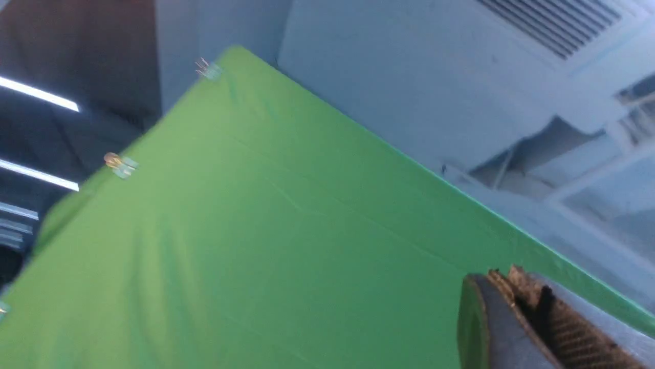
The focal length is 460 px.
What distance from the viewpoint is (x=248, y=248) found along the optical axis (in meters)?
0.471

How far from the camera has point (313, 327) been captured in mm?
459

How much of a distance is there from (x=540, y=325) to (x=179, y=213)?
41.7cm

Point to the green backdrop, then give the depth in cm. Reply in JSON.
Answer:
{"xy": [255, 230], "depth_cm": 48.4}

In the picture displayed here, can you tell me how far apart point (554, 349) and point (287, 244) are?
0.411 meters

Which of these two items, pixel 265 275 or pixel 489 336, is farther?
pixel 265 275

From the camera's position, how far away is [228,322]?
430 millimetres

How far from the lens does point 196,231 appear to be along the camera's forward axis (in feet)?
1.508

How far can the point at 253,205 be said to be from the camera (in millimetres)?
495

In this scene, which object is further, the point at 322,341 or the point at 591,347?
the point at 322,341

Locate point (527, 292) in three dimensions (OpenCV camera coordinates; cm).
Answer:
(4.4, 2.3, 10.3)

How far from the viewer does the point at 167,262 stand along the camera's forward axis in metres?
0.436

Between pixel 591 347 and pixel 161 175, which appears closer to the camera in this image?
pixel 591 347

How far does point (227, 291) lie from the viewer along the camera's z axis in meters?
0.443

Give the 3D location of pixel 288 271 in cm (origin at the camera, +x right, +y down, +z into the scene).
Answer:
(-4.2, 8.4, 47.6)

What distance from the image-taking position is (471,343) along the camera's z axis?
0.106m

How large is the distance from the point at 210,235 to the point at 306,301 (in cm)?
11.8
